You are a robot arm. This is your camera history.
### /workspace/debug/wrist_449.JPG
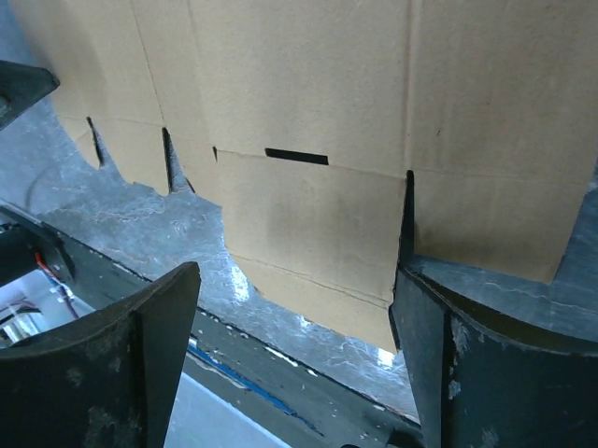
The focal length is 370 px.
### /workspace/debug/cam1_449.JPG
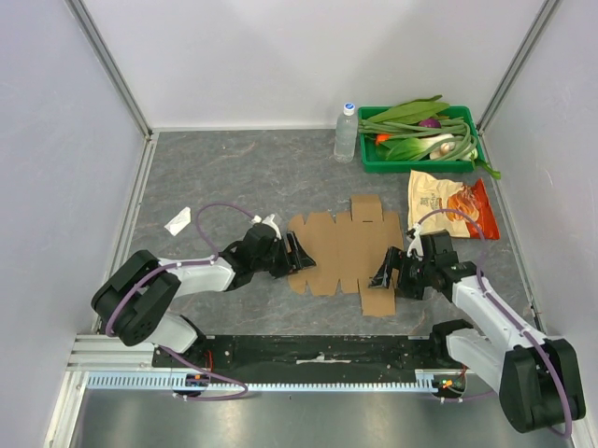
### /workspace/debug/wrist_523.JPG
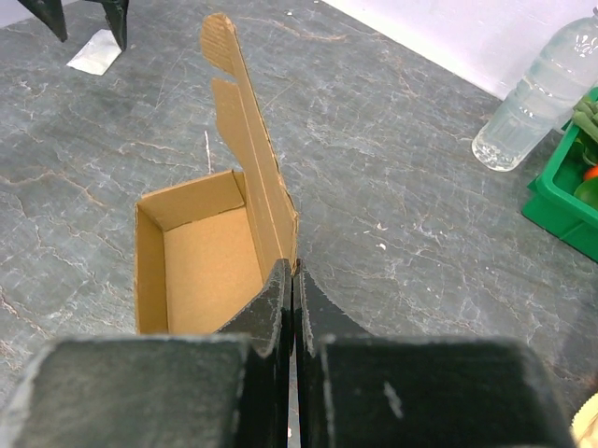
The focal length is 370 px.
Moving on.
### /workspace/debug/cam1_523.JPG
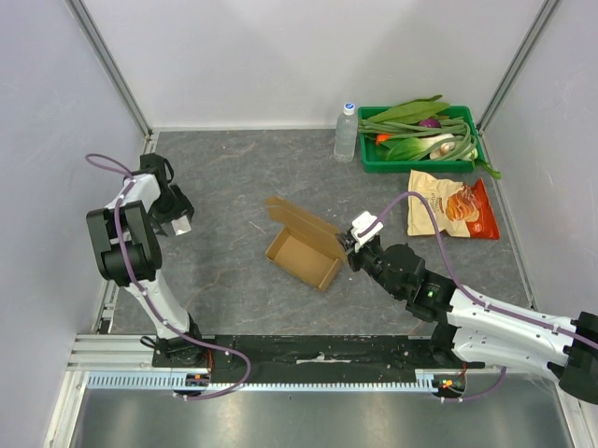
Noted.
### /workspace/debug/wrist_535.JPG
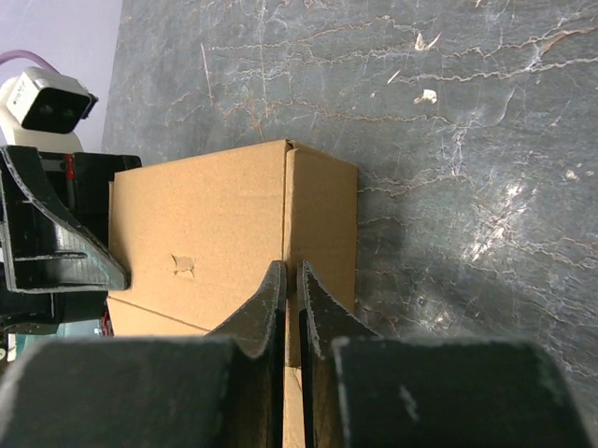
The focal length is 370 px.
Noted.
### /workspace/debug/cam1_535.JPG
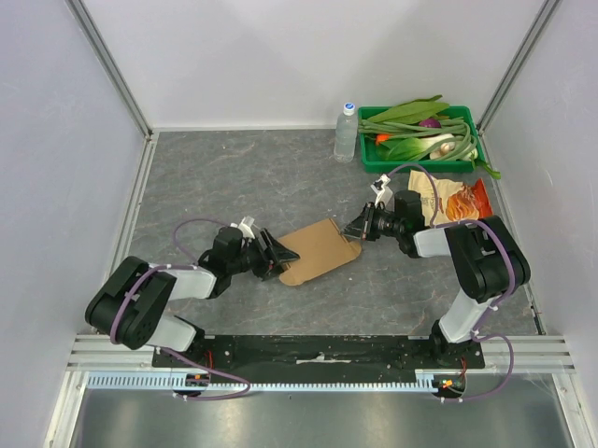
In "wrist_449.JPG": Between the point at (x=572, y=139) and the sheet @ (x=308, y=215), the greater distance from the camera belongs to the sheet @ (x=308, y=215).
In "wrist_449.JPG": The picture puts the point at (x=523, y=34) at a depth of four inches.
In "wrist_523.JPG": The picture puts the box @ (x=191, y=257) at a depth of fourteen inches.
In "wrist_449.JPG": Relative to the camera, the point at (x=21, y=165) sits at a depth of fifteen inches.
